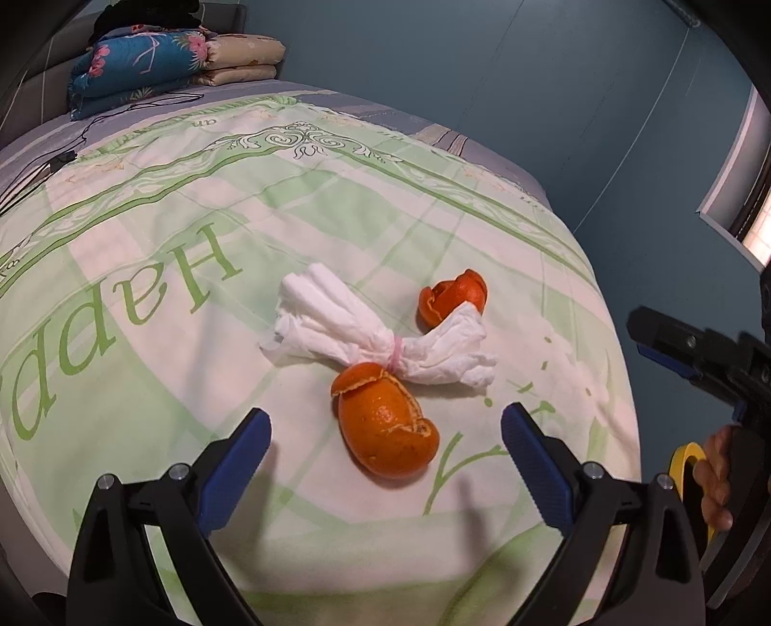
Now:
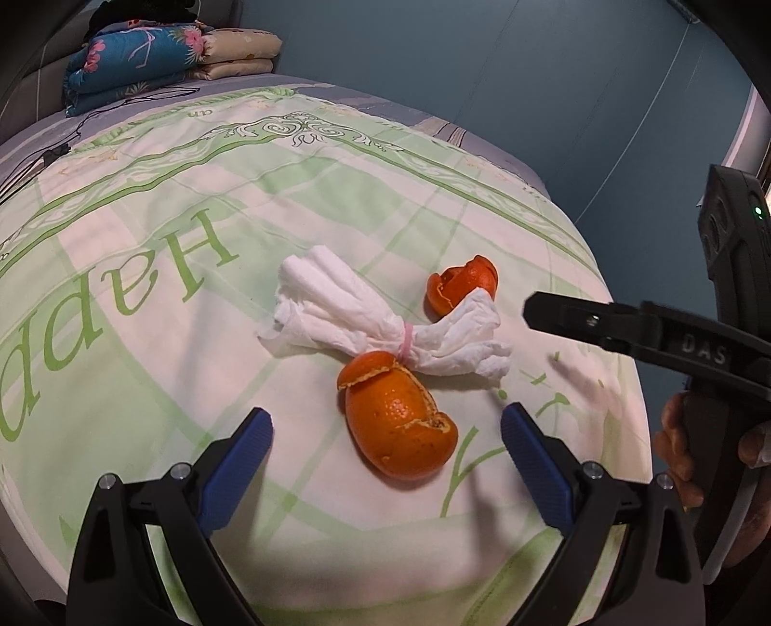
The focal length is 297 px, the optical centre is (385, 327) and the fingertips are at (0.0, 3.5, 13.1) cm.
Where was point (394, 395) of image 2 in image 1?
[381, 402]
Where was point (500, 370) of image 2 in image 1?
[485, 379]
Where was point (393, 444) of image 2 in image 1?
[378, 446]
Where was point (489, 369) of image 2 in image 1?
[474, 378]
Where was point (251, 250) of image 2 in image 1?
[253, 264]
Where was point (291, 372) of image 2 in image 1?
[289, 380]
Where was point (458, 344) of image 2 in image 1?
[444, 356]
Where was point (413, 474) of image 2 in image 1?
[396, 473]
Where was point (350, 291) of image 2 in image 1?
[344, 307]
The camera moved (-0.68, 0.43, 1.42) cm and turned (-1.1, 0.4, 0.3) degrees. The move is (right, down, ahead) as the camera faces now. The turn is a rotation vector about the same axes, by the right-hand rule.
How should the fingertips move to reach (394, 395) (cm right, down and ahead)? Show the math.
In image 1: (381, 402)
Lens distortion: small
With the camera's turn undone = (381, 402) rotated by (1.1, -0.4, -0.3) degrees = (379, 396)
Parallax in x = 379 - 394 = -15 px
Pixels from centre = 379 - 385 = -6 px
Depth = (focal length * move right - pixels from centre * move ahead) / parallax = (297 * (-0.68) - (-6) * 1.42) / (-15) = (-201.96 - (-8.52)) / (-15) = -193.44 / (-15) = 12.9 cm
Right of the camera = (x - centre x) * depth / focal length = (394 - 385) * 12.9 / 297 = 0.4 cm
Down from the camera = (y - centre y) * depth / focal length = (395 - 327) * 12.9 / 297 = 3.0 cm
From the fingertips = (right, down, depth) - fingertips = (0.4, 3.0, 12.9) - (0.0, 3.5, 13.1) = (0.4, -0.5, -0.2) cm
Between the fingers? yes
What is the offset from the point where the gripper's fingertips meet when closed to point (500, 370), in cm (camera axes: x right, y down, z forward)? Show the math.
In image 1: (485, 379)
Lens distortion: too large to triangulate
Depth by eye ≈ 17.4 cm
Right of the camera ≈ 7.2 cm
Down from the camera ≈ 2.7 cm
From the fingertips = (right, down, depth) - fingertips = (7.2, 2.7, 17.4) - (0.0, 3.5, 13.1) = (7.2, -0.8, 4.3) cm
Between the fingers? no
